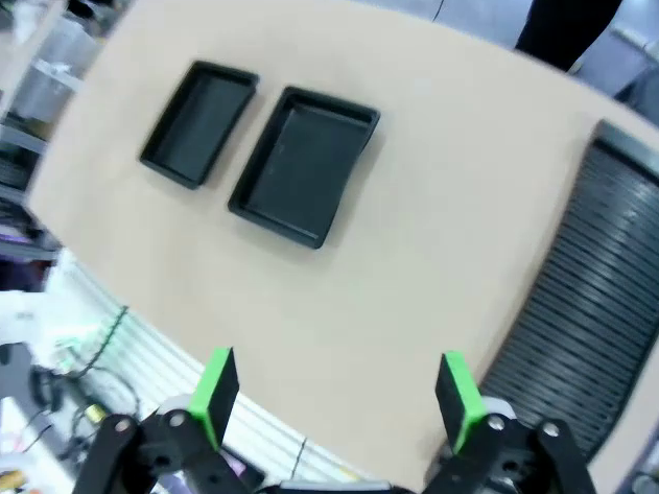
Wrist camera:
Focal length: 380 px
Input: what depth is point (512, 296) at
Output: Depth: 39.8 centimetres.
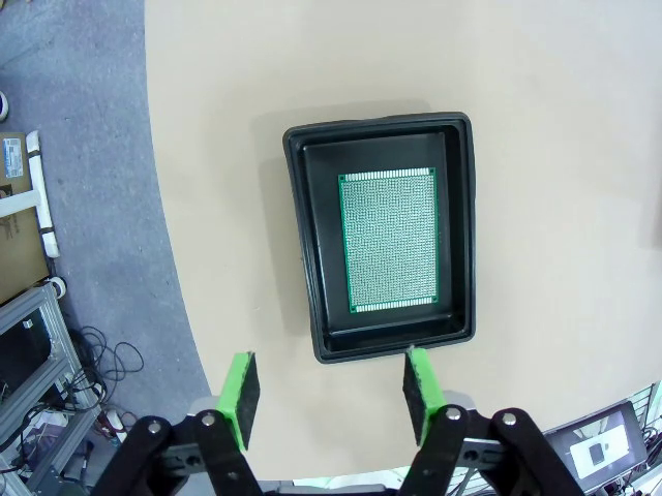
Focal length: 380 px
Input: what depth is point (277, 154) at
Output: Depth: 28.2 centimetres.
